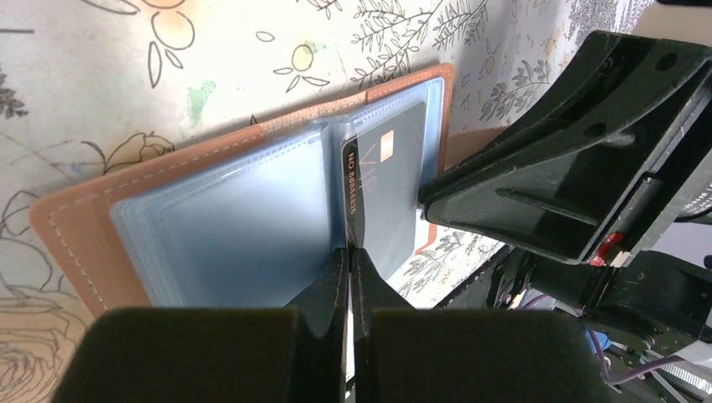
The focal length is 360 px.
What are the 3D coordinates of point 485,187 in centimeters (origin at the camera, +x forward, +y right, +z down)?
(16.3, 5.8, -0.8)

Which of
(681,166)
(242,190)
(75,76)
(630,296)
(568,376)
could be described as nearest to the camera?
(568,376)

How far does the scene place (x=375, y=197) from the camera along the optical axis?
15.0 centimetres

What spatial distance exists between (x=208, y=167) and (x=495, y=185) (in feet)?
0.397

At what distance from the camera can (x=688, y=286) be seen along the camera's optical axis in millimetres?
308

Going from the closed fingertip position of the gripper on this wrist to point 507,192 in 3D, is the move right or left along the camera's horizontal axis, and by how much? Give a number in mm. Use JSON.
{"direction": "right", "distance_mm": 71}

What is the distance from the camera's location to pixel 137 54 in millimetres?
83

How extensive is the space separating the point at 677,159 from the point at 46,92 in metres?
0.216

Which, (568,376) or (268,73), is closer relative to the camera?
(568,376)

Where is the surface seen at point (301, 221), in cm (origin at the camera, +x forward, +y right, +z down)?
(12.4, -1.9, 0.5)

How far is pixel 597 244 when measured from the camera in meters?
0.168

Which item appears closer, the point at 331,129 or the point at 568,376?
the point at 568,376

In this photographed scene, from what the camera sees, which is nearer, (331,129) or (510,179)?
(331,129)

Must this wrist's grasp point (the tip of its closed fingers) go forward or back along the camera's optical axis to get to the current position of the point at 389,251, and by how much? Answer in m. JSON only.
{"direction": "forward", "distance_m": 0.026}

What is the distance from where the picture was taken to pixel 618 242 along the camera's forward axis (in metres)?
0.171

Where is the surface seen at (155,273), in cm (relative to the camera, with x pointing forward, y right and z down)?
(9.3, -5.3, 1.8)

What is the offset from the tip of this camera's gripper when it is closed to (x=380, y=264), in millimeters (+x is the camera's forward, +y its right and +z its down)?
(23, 13, 9)

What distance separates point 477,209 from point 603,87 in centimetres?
8.2

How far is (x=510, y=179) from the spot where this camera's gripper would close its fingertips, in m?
0.077

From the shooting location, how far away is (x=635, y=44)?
0.528ft

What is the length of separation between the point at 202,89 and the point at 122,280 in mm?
54

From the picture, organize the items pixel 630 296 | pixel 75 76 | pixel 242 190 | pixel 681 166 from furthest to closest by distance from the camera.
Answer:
pixel 630 296, pixel 681 166, pixel 242 190, pixel 75 76

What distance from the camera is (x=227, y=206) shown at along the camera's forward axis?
0.333 feet

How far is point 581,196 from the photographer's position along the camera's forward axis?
167 millimetres

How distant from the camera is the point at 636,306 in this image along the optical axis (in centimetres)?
31.1

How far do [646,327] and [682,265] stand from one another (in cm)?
6.5
